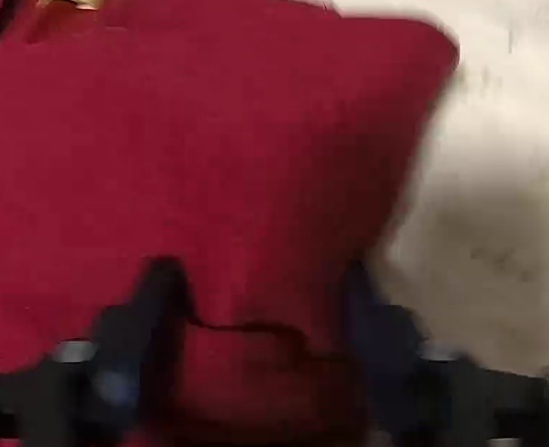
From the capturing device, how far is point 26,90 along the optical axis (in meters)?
0.151

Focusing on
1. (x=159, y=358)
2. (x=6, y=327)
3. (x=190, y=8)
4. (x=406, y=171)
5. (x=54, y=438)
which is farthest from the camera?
(x=190, y=8)

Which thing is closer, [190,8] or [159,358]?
[159,358]

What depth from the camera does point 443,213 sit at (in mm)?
138

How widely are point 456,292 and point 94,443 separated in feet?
0.348

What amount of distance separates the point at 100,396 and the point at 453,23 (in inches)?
7.89

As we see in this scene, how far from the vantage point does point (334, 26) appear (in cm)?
16.5

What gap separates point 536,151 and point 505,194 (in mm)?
26

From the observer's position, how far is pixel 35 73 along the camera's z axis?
156mm

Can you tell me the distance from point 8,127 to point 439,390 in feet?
0.535

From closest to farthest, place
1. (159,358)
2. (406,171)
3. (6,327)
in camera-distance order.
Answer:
(159,358)
(6,327)
(406,171)

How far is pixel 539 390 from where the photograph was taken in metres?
0.070

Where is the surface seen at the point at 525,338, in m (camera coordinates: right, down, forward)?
(0.077, 0.038, 0.117)

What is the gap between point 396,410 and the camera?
7.3 centimetres

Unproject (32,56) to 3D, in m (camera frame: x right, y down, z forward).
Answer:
(-0.109, -0.071, 0.164)

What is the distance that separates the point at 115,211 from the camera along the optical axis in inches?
4.95

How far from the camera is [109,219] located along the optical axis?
12.5 cm

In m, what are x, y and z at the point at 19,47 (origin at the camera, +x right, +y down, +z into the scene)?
(-0.122, -0.080, 0.171)

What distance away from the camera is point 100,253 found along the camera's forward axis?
0.121 meters

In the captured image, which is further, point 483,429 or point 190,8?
point 190,8

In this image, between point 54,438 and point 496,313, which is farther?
point 496,313

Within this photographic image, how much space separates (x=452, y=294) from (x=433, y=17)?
0.134 meters

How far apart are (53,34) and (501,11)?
243 mm
